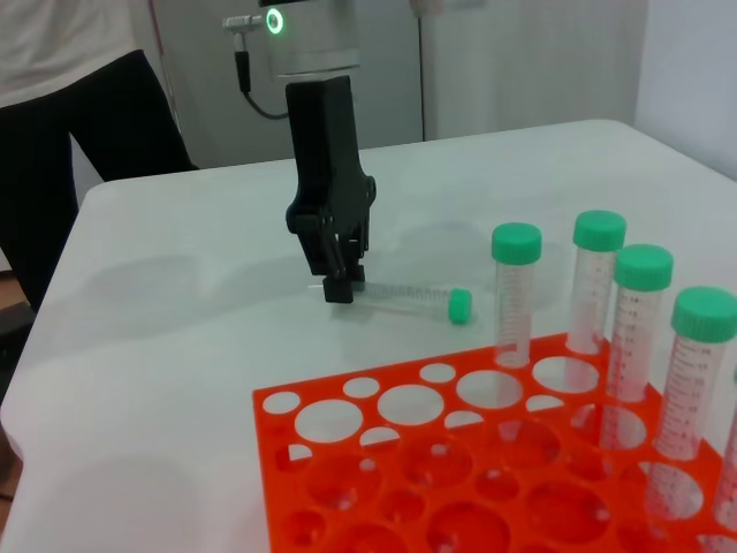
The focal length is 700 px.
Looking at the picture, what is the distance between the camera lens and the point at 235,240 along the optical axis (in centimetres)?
62.1

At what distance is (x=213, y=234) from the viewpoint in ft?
2.082

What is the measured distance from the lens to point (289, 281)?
1.812 feet

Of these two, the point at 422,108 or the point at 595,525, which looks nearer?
the point at 595,525

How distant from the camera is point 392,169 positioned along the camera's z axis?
2.508 feet

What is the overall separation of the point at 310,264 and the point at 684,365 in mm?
280

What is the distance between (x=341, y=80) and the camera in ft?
1.417

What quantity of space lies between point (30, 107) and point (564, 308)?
0.923 meters

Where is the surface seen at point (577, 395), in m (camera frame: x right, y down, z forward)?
(0.093, 0.054, 0.322)

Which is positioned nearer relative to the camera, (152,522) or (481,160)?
(152,522)

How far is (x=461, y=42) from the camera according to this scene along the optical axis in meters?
1.683

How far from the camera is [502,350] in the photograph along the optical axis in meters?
0.337

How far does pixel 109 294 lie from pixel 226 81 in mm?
1589

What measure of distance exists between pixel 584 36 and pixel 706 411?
976 mm

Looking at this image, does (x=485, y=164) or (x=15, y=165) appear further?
(x=15, y=165)

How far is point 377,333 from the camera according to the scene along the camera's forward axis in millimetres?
484

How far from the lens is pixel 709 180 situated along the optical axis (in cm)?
70.7

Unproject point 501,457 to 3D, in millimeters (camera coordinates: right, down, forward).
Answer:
(53, 76, 298)

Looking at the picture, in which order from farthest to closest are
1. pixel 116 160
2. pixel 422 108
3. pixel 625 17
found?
pixel 422 108
pixel 116 160
pixel 625 17

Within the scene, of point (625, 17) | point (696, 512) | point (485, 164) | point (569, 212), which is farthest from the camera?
point (625, 17)

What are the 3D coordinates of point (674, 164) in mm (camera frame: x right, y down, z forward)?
(318, -122, 750)

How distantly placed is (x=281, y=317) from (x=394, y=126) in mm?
1712

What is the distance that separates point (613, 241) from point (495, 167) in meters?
0.467
